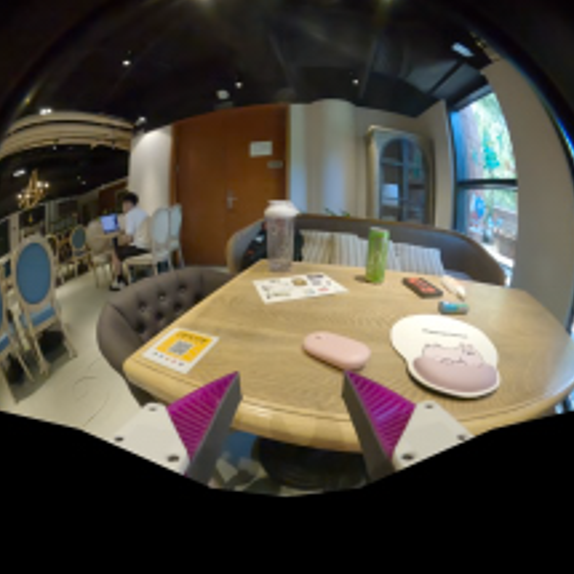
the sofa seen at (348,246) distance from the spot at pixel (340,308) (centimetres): 103.4
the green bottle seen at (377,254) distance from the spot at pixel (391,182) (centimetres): 238.4
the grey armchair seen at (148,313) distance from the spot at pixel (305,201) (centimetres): 271.2
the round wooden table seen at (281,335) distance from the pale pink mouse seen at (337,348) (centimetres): 10.7
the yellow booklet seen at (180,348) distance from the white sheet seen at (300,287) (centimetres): 34.9
